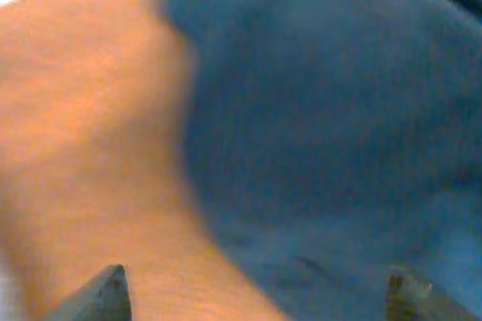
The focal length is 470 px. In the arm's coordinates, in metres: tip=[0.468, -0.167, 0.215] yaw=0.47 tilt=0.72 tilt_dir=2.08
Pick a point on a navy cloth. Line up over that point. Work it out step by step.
Navy cloth: at (426, 142)
Where the gripper would land: (269, 262)
Offset right in the image ≈ 0.104 m
Offset up in the image ≈ 0.078 m
Image right, in the arm's axes = (cos(yaw), sin(yaw)) = (cos(0.47), sin(0.47)) = (0.892, 0.453)
Image up, in the arm's axes = (-sin(yaw), cos(yaw)) = (-0.453, 0.892)
Move = offset right × image right + offset up × image up = 0.104 × (0.892, 0.453) + 0.078 × (-0.453, 0.892) = (0.057, 0.117) m
New position = tip + move = (0.468, -0.167) + (0.057, 0.117) = (0.525, -0.050) m
Distance to move = √(0.057² + 0.117²) = 0.130 m
Lined up already (within 0.02 m)? 0.130 ≥ 0.02, so no
